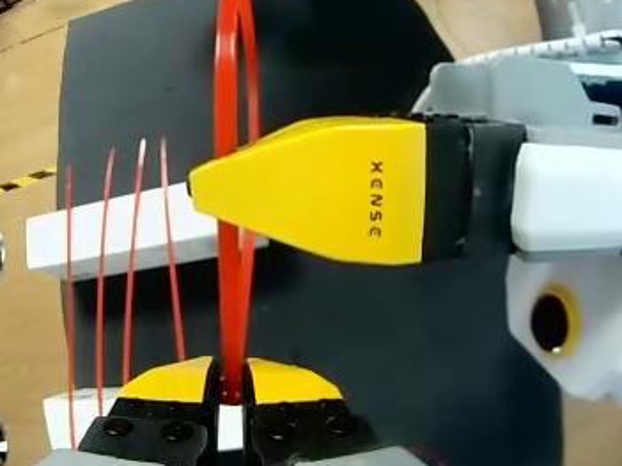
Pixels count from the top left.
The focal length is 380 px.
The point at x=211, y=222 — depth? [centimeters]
36.9 centimeters
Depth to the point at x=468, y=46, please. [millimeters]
1609 millimeters
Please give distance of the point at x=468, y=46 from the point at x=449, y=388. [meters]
1.719 meters
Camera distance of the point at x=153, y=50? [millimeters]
543 millimeters
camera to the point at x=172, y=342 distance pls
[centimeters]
43.8 centimeters
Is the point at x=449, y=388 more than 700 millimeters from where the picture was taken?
no
